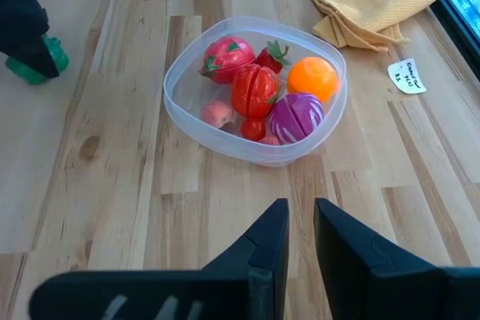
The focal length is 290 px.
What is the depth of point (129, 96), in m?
0.331
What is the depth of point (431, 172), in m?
0.306
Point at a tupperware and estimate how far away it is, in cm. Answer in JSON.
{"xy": [189, 89], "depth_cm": 34.4}
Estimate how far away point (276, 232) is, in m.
0.076
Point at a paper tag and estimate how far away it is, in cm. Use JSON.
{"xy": [403, 72], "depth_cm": 38.4}
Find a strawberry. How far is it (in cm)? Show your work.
Pixel: (270, 59)
Edges: (262, 49), (290, 63)
Apparent size = √((290 − 262)² + (63 − 49)²) = 31 px
True size ≈ 3.4 cm
Distance = focal length × true size / apparent size = 290 × 3.4 / 31 = 31.8 cm
